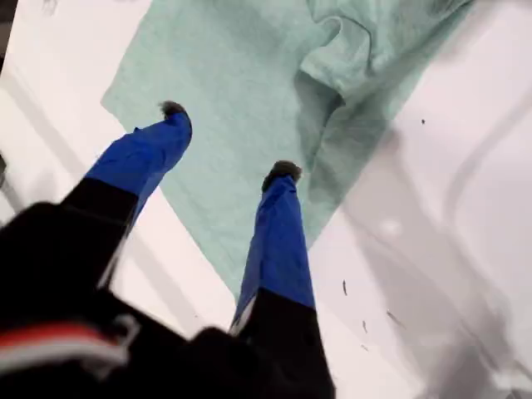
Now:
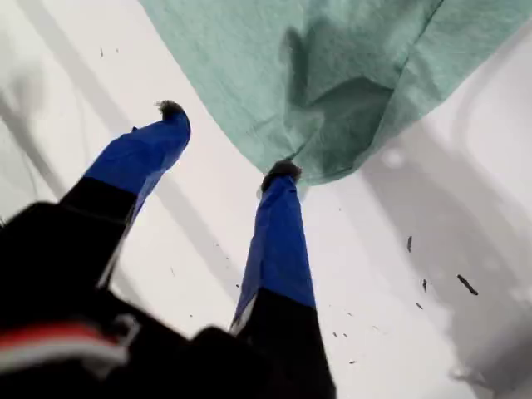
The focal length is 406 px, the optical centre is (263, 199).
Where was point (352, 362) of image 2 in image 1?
out of view
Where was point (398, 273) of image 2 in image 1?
[338, 314]
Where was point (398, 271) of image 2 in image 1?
[337, 311]
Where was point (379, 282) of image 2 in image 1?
[325, 324]
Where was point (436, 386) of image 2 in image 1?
out of view
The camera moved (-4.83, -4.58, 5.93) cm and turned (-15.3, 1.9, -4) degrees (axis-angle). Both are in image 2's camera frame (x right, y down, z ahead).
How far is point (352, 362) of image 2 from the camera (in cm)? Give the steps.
In image 1: out of view, so can't triangulate
Depth: about 33.5 cm
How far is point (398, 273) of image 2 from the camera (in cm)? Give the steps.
In image 1: (338, 314)
Lens distortion: small
With the camera's turn undone = (338, 314) rotated by (15.3, -1.9, 4) degrees = (317, 207)
Shift in x = 317 - 398 = -81 px
Pixels from centre = 317 - 263 = 54 px
Depth = (focal length * move right - pixels from centre * move ahead) / shift = (406 * (-4.83) - 54 * 5.93) / (-81) = (-1960.98 - 320.22) / (-81) = -2281.2 / (-81) = 28.2 cm
